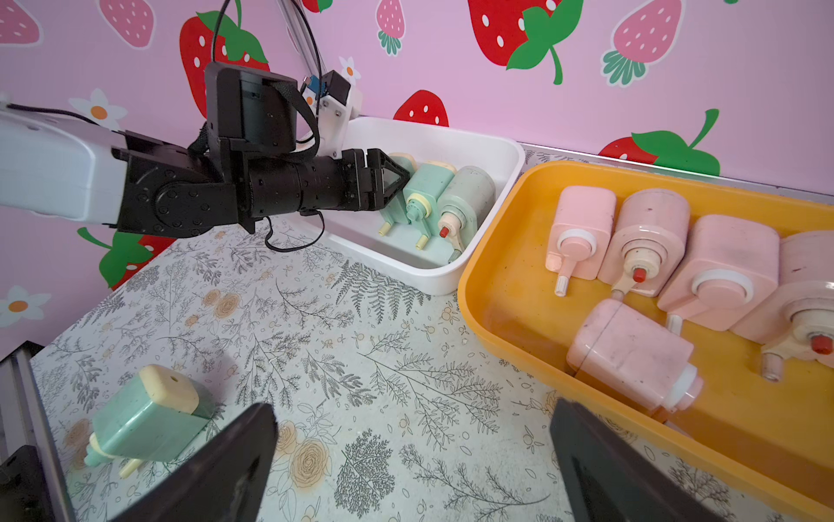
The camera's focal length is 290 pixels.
Q1. you're the gripper. is the white tray seen at x=464, y=144 less than 12 inches from your fingertips?
A1. no

Q2. you're the gripper. is the yellow tray seen at x=754, y=439 less than 6 inches from your fingertips?
A2. no

